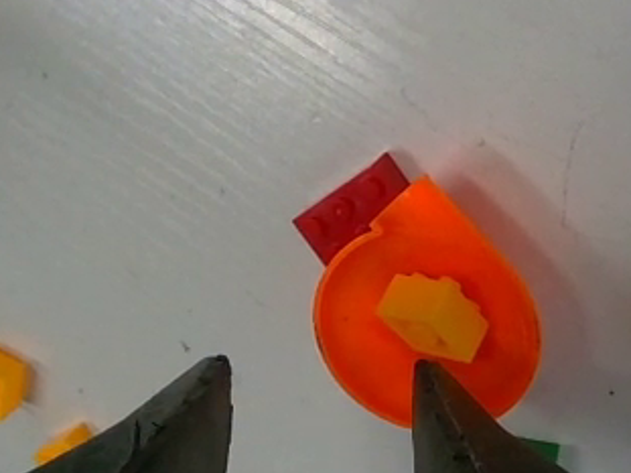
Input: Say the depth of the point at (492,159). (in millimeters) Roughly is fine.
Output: 162 millimeters
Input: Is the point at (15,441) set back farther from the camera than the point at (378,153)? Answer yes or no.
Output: yes
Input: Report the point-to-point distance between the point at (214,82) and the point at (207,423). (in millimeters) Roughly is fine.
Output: 83 millimeters
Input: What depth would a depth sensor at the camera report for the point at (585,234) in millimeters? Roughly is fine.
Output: 160 millimeters
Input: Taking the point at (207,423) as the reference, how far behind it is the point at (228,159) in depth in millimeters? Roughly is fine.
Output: 58 millimeters
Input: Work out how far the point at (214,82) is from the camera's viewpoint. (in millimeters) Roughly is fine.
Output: 179 millimeters
